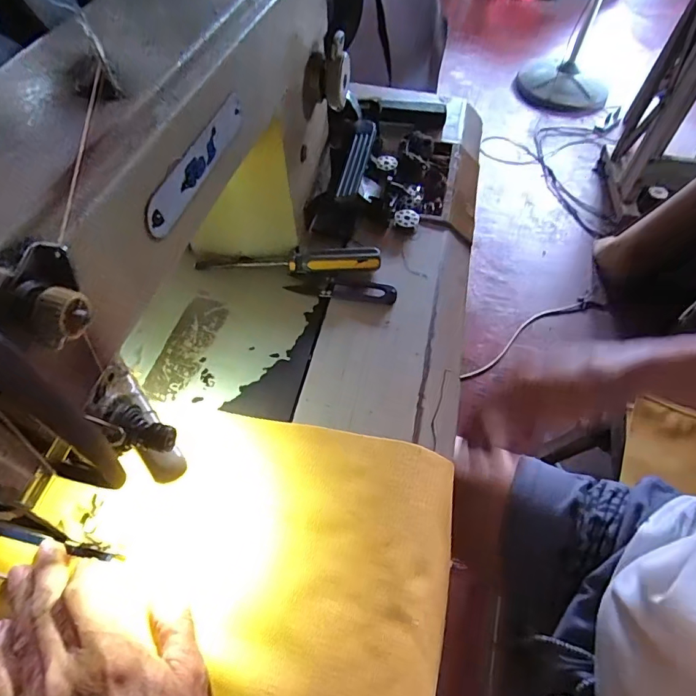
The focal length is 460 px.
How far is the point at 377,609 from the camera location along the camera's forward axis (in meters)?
0.275

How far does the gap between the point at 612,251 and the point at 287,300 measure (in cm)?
140.0

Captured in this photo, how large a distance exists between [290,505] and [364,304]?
186 millimetres

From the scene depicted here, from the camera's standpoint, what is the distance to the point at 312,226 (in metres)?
0.470

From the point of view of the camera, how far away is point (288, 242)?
1.406 ft

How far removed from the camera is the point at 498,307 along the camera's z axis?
144.2 cm

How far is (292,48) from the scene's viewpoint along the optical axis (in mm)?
337

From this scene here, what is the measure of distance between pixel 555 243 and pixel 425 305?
1.437 metres

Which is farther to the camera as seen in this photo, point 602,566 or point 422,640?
point 602,566

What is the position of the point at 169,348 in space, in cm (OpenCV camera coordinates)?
(-14.9, 0.1, 38.3)

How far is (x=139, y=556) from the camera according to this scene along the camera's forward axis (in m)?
0.287

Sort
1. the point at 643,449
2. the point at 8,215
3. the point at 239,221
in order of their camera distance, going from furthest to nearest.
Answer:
1. the point at 643,449
2. the point at 239,221
3. the point at 8,215

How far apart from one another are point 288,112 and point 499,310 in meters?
1.199

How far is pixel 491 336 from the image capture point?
1.360m

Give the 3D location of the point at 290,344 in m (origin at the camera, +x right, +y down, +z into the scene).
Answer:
(-0.049, -0.003, 0.388)

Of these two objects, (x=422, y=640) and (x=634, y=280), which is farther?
(x=634, y=280)

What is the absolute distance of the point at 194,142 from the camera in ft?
0.733

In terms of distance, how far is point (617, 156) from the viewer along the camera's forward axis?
6.027ft

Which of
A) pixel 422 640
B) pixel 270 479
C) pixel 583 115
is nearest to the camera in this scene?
pixel 422 640

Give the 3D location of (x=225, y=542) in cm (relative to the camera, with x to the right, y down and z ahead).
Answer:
(-7.8, 12.4, 29.2)

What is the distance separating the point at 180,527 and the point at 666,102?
190.5 centimetres

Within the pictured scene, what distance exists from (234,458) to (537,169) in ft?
6.476
